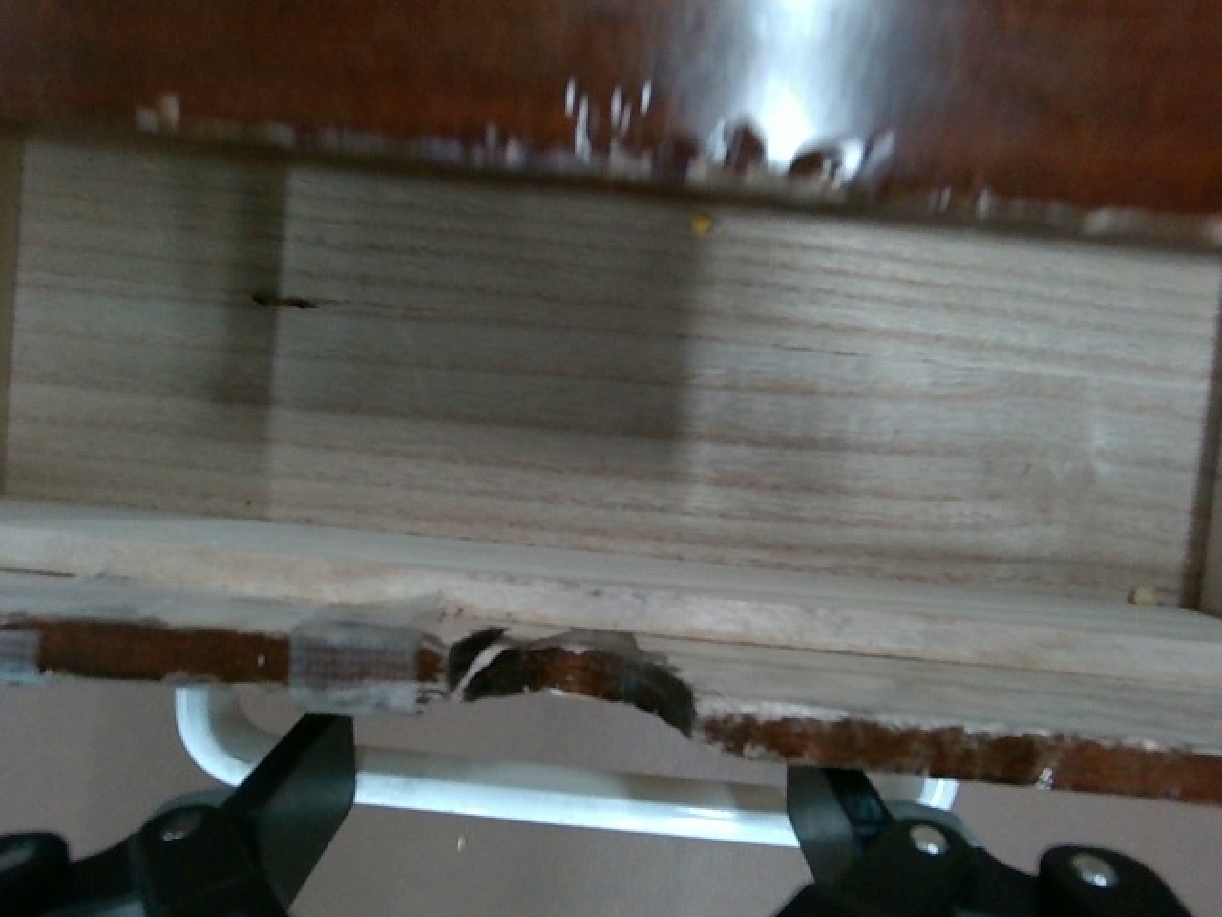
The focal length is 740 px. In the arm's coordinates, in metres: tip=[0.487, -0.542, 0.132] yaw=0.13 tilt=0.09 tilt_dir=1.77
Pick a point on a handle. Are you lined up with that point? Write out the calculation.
Handle: at (571, 793)
Spot straight below the gripper: (572, 737)
Gap right in the image ≈ 0.001 m
Gap up in the image ≈ -0.009 m
Image right, in the arm's axes = (cos(yaw), sin(yaw)) = (cos(0.13), sin(0.13)) = (0.992, 0.130)
Image up, in the arm's axes = (-sin(yaw), cos(yaw)) = (-0.130, 0.992)
Move = gap right · image right + gap up · image up = 0.001 · (0.992, 0.130) + (-0.009) · (-0.130, 0.992) = (0.002, -0.009) m
Target = tip + move = (0.487, -0.542) + (0.002, -0.009) = (0.489, -0.551) m
Distance to move = √(0.002² + (-0.009)²) = 0.009 m
Lined up (within 0.02 m)? 0.009 < 0.02, so yes
